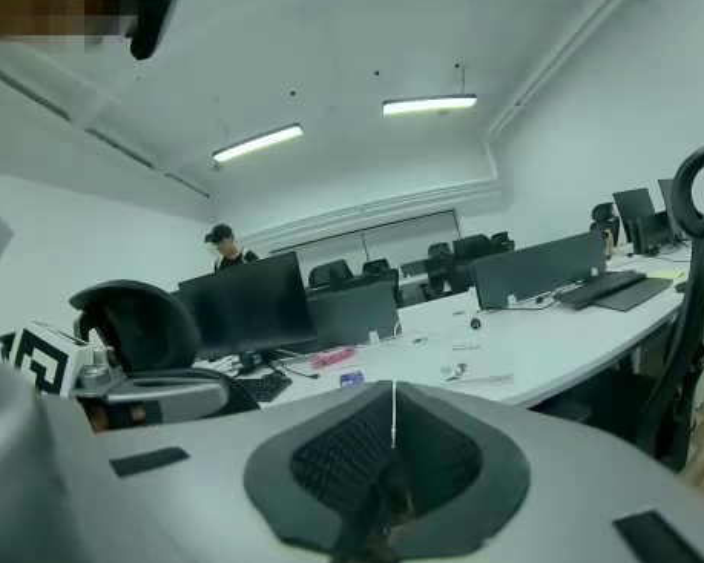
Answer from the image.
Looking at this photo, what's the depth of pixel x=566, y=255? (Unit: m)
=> 0.83 meters
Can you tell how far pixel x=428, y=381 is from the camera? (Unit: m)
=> 0.57 meters
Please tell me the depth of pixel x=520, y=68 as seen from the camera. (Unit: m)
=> 1.87 meters
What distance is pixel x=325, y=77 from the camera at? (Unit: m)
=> 2.24 meters
